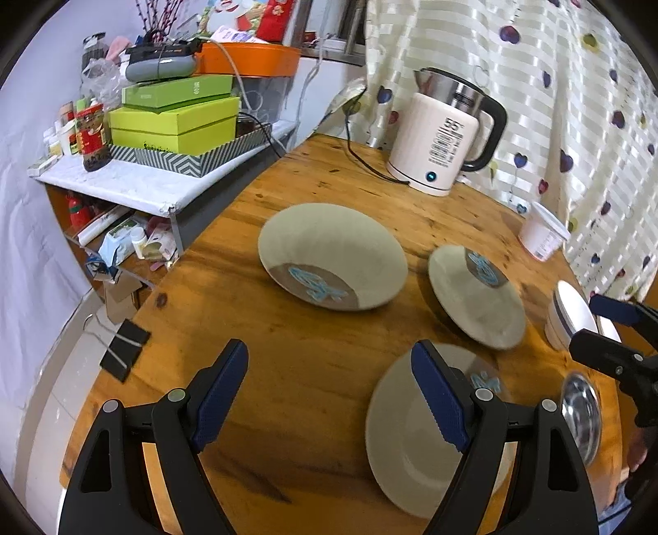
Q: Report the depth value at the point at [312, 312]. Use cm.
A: I'd say 21.4 centimetres.
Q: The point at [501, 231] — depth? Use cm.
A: 42.5 centimetres or so.
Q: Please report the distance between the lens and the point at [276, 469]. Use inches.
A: Around 4.9 inches.
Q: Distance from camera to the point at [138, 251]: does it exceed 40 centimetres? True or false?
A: True
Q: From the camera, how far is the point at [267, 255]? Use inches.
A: About 8.7 inches.
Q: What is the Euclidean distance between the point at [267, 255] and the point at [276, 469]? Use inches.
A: They're about 6.8 inches apart.
